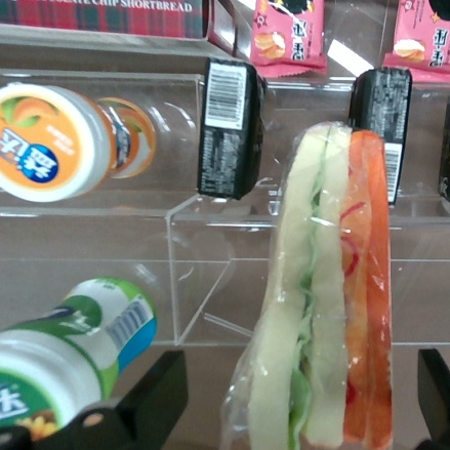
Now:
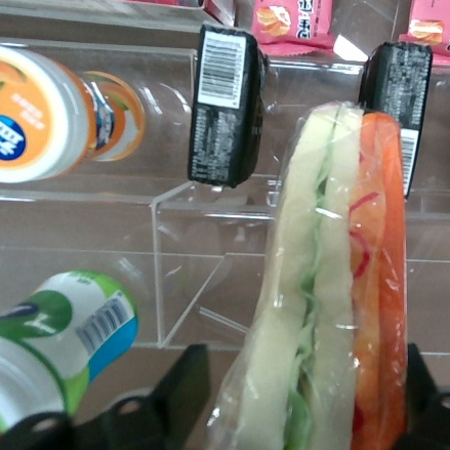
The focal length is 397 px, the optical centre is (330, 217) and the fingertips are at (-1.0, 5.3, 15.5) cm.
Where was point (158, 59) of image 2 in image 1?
[166, 84]
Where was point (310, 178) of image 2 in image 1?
[305, 191]
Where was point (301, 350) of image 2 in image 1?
[302, 336]
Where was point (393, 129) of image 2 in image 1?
[377, 145]
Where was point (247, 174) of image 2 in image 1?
[250, 187]
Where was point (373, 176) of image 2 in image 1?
[360, 188]
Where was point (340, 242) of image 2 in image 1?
[333, 246]
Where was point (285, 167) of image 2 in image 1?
[284, 181]
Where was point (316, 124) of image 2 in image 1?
[310, 143]
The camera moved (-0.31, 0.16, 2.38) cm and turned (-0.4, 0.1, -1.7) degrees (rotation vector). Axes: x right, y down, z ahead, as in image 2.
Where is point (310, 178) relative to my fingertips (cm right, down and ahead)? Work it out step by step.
Match in image 1: (305, 191)
Lens distortion: small
Corrected for the turn = (305, 191) rotated by (0.4, -0.1, 1.7) degrees = (305, 187)
Parallax in y = 187 − 178 = 9 px, too small to triangulate
Depth by eye ≈ 15.0 cm
Right of the camera = (x − centre x) × depth / focal length = (310 − 330) × 15.0 / 397 = -0.8 cm
Down from the camera = (y − centre y) × depth / focal length = (178 − 217) × 15.0 / 397 = -1.5 cm
From the fingertips = (right, down, depth) − fingertips = (-0.8, -1.5, 15.0) − (-1.0, 5.3, 15.5) = (0.2, -6.8, -0.5) cm
Between the fingers? no
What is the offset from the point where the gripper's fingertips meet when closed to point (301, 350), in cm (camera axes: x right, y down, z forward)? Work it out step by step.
Match in image 1: (302, 336)
Lens distortion: small
Corrected for the turn = (302, 336) rotated by (0.4, -0.1, 1.7) degrees = (298, 332)
Parallax in y = 332 − 350 = -18 px
Pixels from centre = 332 − 217 = 115 px
Depth = (focal length × move down − pixels from centre × move ahead) / parallax = (397 × 0.16 − 115 × 2.38) / (-18) = (63.52 − 273.7) / (-18) = -210.18 / (-18) = 11.7 cm
Right of the camera = (x − centre x) × depth / focal length = (301 − 330) × 11.7 / 397 = -0.9 cm
Down from the camera = (y − centre y) × depth / focal length = (350 − 217) × 11.7 / 397 = 3.9 cm
From the fingertips = (right, down, depth) − fingertips = (-0.9, 3.9, 11.7) − (-1.0, 5.3, 15.5) = (0.1, -1.4, -3.8) cm
Between the fingers? no
